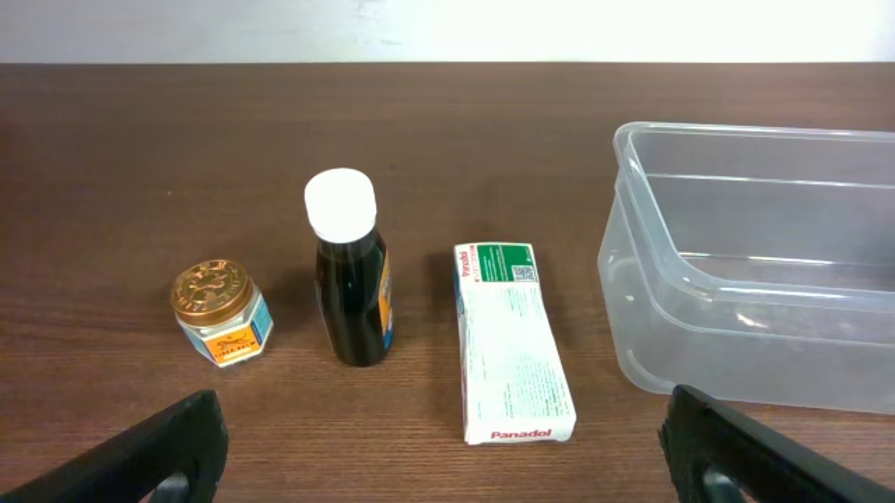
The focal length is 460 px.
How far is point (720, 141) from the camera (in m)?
0.270
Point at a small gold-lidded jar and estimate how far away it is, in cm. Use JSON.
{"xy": [218, 313], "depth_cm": 22.8}
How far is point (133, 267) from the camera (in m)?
0.315
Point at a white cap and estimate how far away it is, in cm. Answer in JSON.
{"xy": [341, 206], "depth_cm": 19.4}
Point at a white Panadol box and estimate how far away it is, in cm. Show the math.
Position in the image: (511, 343)
Edge pixels: (460, 345), (553, 339)
Size in the image = √((553 − 460)² + (345 − 339)²) = 93 px
Real size ≈ 5.0 cm
Distance from the camera = focal length × real size / size in the image = 460 × 5.0 / 93 = 24.7 cm
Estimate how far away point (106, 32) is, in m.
0.547
